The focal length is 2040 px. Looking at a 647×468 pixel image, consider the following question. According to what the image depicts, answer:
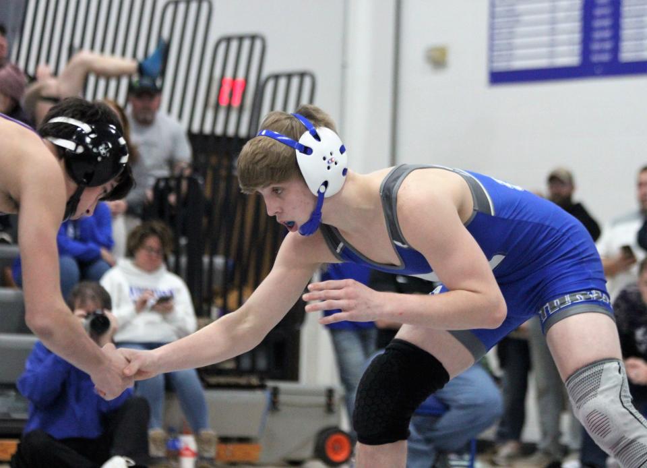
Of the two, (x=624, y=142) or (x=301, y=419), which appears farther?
(x=624, y=142)

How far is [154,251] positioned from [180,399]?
2.56 ft

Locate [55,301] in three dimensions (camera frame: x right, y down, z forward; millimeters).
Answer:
(-681, 170, 5195)

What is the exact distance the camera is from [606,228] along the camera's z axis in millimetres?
11789

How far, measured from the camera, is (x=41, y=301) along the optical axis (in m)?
5.15

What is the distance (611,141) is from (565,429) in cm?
225

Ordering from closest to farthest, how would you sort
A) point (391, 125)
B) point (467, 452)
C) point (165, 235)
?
point (467, 452) < point (165, 235) < point (391, 125)

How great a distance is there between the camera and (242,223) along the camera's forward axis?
12.7 metres

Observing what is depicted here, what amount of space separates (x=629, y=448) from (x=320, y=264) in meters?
1.18

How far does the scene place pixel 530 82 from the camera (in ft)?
51.1

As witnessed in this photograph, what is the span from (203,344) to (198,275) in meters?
6.17

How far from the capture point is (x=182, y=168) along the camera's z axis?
12383mm

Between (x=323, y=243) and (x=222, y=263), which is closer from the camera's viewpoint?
(x=323, y=243)

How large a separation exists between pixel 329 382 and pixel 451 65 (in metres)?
2.78

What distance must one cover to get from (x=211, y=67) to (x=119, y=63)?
2.40m

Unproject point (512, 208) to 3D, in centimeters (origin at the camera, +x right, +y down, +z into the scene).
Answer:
(54, -7, 583)

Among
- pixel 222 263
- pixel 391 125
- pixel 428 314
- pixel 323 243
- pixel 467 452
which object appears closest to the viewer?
pixel 428 314

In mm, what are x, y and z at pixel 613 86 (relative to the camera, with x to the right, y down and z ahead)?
(2112, -1072, 14883)

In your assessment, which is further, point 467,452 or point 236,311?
point 467,452

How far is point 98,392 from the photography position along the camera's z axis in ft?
19.7

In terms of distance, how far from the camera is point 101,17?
661 inches

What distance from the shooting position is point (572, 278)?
5715 millimetres

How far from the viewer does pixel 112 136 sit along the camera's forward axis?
5.72 meters
